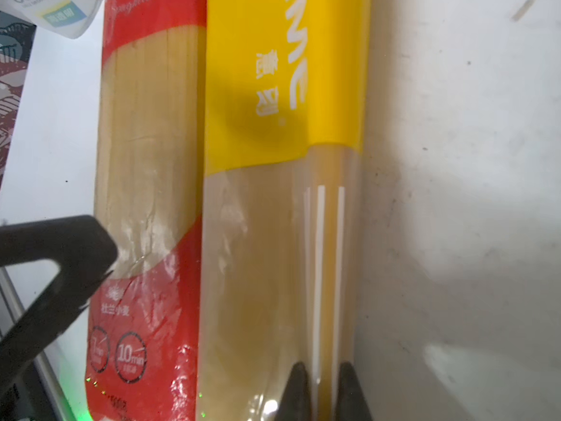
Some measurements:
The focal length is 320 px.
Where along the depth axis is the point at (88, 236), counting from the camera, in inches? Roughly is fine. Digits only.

4

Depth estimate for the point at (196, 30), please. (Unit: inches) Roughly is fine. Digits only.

6

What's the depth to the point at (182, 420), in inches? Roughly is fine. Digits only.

6

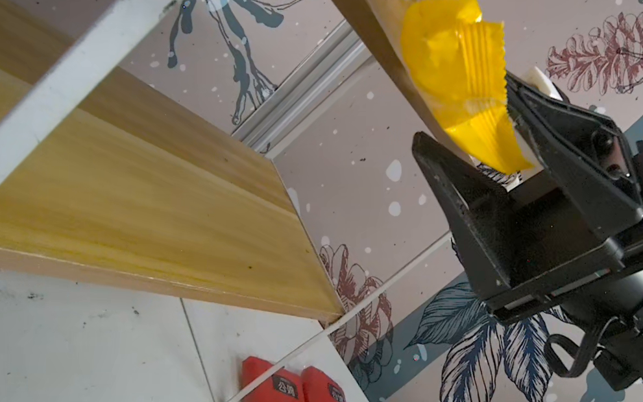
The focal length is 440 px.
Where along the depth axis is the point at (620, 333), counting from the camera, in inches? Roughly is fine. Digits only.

8

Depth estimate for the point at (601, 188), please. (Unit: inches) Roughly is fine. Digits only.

6

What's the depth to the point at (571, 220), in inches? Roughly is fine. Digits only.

8

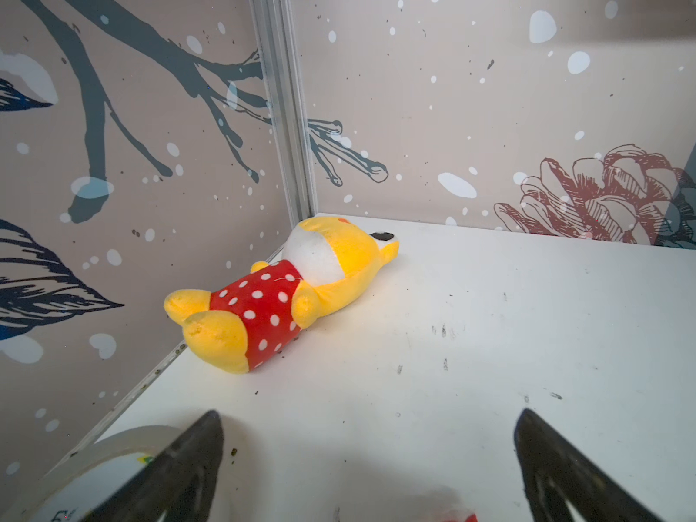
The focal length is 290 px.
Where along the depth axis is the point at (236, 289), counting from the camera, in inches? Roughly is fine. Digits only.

10

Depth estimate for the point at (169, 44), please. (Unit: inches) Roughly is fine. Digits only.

12

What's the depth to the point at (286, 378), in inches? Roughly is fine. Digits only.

10

